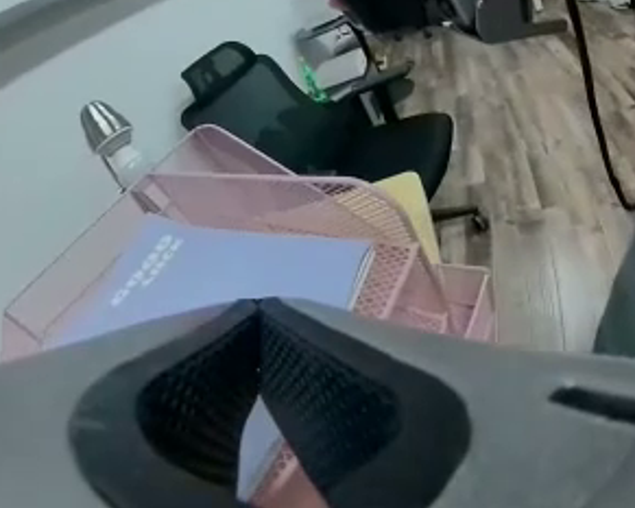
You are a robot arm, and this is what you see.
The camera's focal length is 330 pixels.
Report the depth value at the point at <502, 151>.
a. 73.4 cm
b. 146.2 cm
b.
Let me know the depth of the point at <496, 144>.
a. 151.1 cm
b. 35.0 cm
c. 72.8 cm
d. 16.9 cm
a.
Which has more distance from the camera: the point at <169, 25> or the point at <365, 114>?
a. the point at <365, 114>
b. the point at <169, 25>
a.
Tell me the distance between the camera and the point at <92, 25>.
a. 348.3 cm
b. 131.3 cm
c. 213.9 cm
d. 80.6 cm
d.
